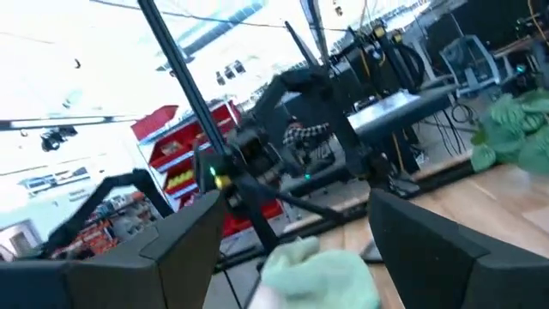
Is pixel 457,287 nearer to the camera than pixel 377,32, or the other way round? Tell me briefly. Closer: pixel 457,287
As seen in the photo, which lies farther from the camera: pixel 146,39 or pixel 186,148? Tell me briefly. Pixel 146,39 is further away.
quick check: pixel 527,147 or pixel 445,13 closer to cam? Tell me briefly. That would be pixel 527,147.
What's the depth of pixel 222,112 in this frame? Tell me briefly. Roughly 3.04m.
